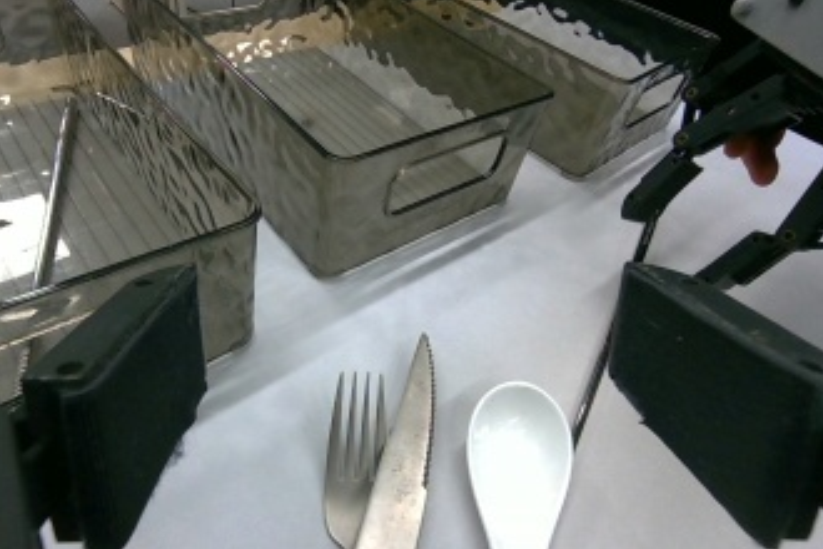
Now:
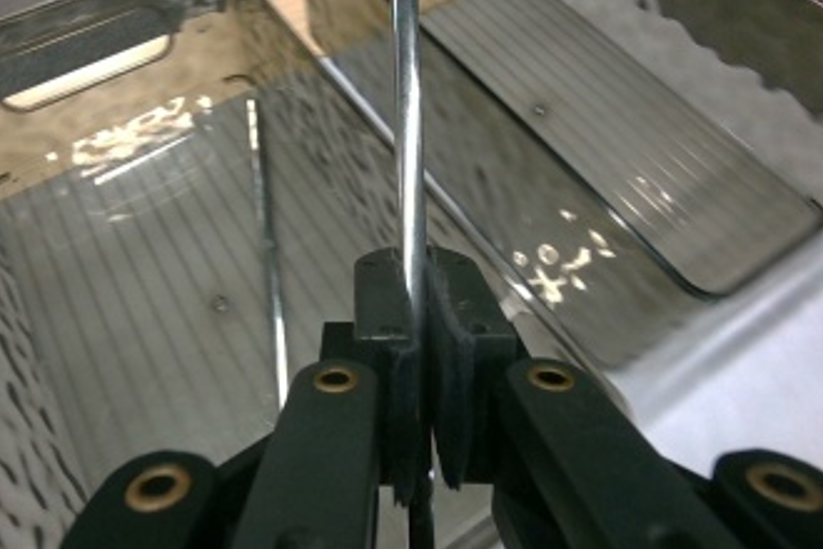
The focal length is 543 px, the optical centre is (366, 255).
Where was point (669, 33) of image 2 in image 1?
[402, 79]
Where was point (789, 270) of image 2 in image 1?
[476, 226]
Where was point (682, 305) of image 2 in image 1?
[329, 173]
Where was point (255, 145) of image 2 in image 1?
[63, 127]
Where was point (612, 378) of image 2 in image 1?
[327, 283]
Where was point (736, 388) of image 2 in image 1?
[423, 292]
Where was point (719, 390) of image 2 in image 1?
[410, 293]
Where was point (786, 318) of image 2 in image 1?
[468, 252]
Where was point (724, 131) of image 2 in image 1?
hidden
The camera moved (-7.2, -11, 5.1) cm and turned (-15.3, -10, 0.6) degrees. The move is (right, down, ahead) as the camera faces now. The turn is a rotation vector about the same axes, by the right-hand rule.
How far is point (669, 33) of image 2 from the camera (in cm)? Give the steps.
Match in image 1: (402, 79)
Lens distortion: small
Without the rotation = (402, 79) rotated by (15.3, 10, -0.6) degrees = (509, -111)
Disparity in x = 509 - 669 = -160 px
Pixels from centre = 509 - 366 = 143 px
Depth = (focal length * move right - pixels from centre * move ahead) / disparity = (543 * (-7.2) - 143 * 5.1) / (-160) = (-3909.6 - 729.3) / (-160) = -4638.9 / (-160) = 29.0 cm
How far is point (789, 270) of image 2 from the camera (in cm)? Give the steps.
Match in image 1: (476, 226)
Lens distortion: small
Without the rotation = (476, 226) rotated by (15.3, 10, -0.6) degrees = (588, 67)
Disparity in y = 67 - 270 = -203 px
Pixels from centre = 67 - 255 = -188 px
Depth = (focal length * move down - pixels from centre * move ahead) / disparity = (543 * (-11) - (-188) * 5.1) / (-203) = (-5973 - (-958.8)) / (-203) = -5014.2 / (-203) = 24.7 cm
